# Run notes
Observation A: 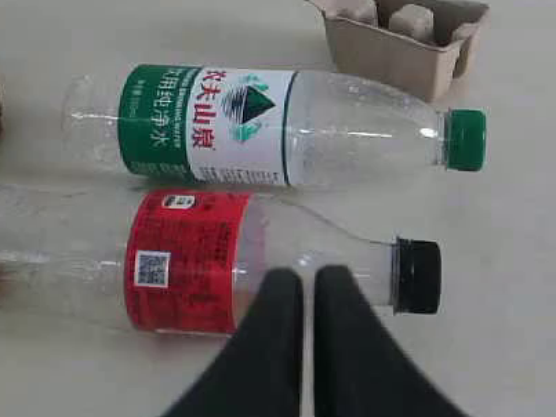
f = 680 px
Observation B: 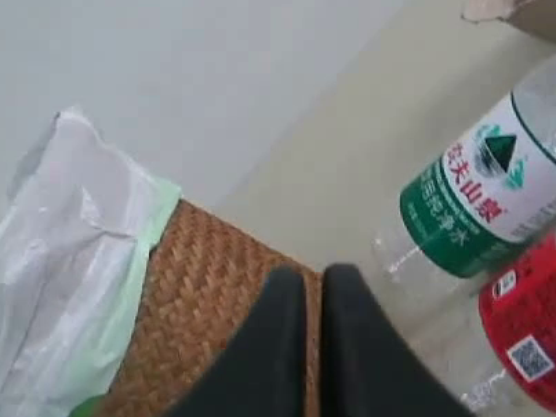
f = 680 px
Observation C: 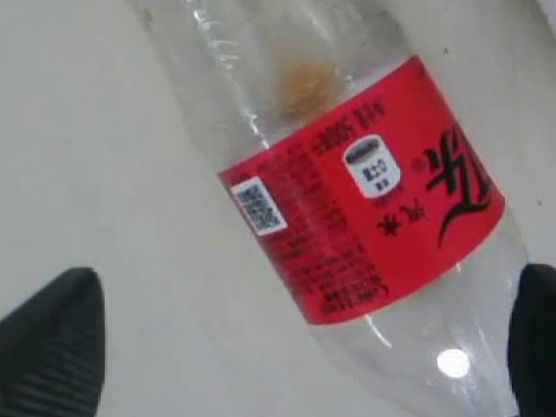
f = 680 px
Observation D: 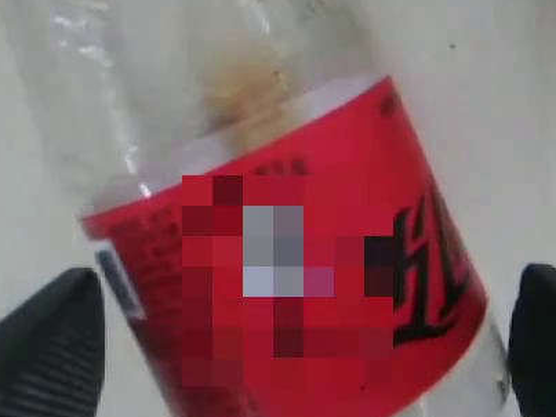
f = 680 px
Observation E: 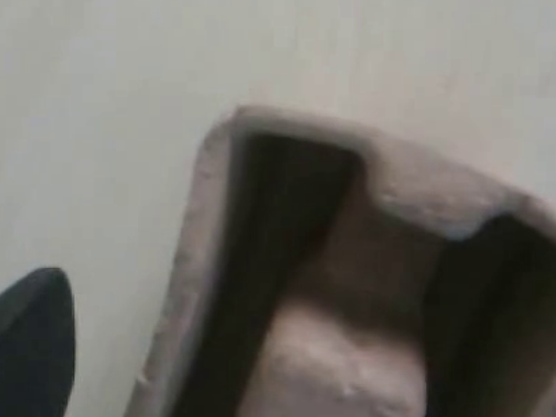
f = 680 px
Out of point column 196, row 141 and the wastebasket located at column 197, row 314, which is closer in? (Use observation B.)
wastebasket located at column 197, row 314
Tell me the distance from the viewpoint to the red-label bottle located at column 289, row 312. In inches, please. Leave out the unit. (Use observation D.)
4.0
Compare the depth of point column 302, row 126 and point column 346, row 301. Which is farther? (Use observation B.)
point column 302, row 126
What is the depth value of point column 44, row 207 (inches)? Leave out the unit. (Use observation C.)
9.0
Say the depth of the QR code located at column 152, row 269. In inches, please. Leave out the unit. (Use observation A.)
11.3
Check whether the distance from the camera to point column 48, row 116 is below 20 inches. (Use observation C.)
Yes.
